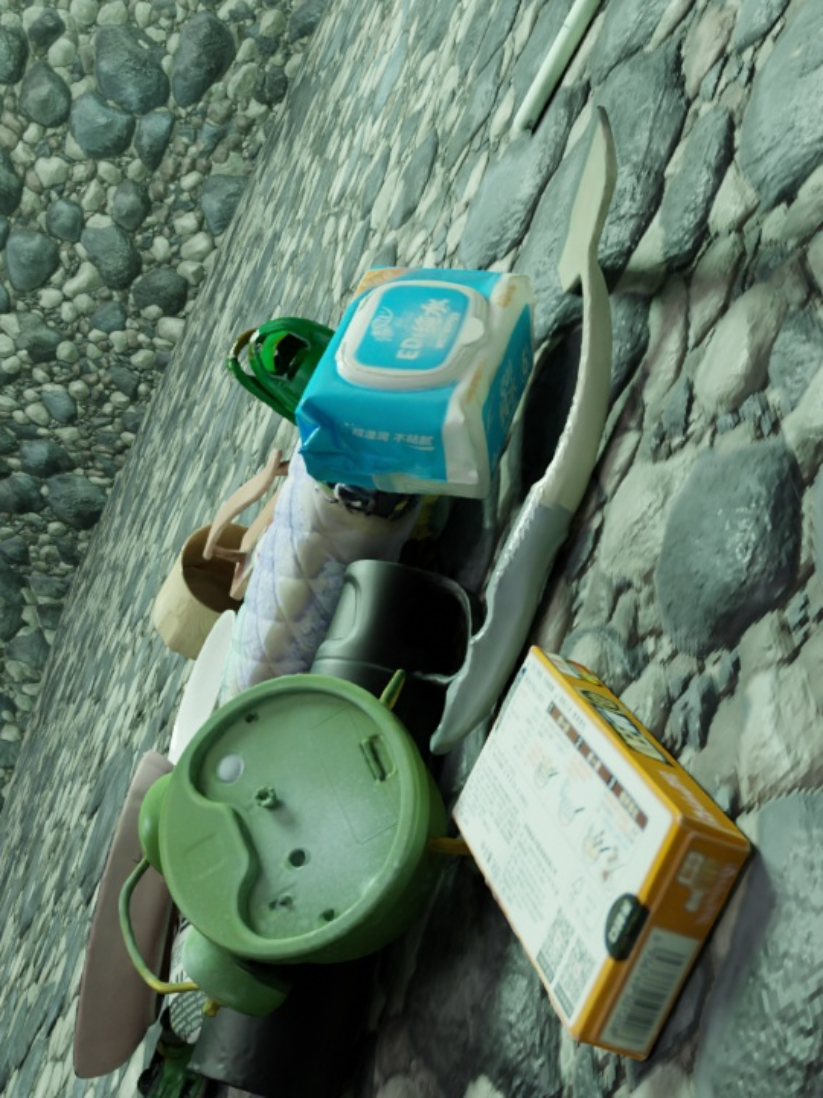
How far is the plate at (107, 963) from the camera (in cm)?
83.4
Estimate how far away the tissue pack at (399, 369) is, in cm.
67.8
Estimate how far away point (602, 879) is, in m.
0.452
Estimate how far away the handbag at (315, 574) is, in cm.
78.1
